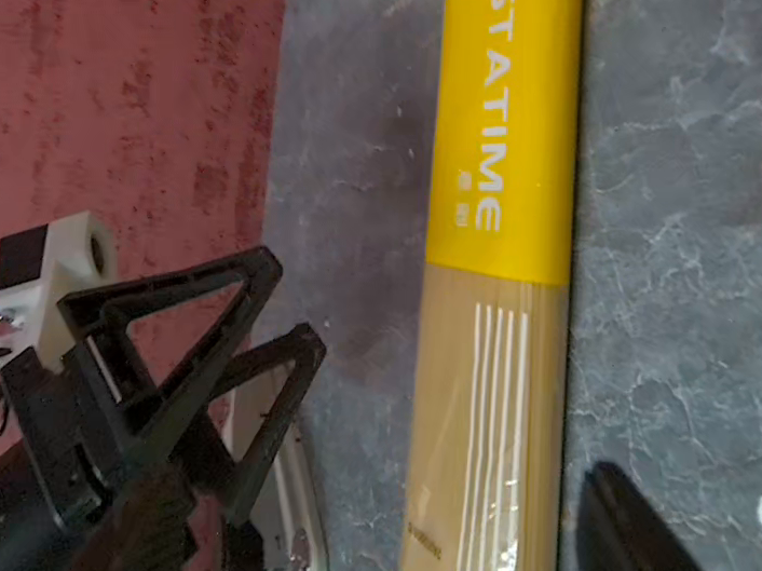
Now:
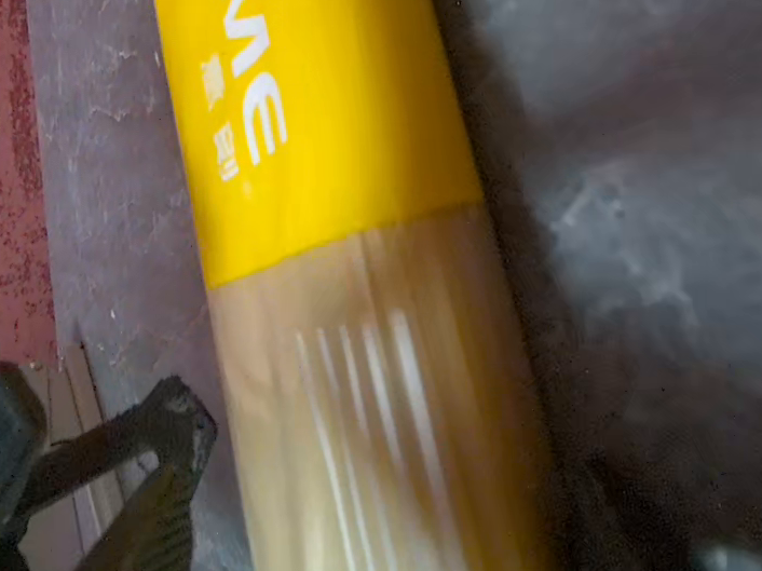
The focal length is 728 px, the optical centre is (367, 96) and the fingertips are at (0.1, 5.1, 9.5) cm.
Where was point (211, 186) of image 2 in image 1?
[448, 223]
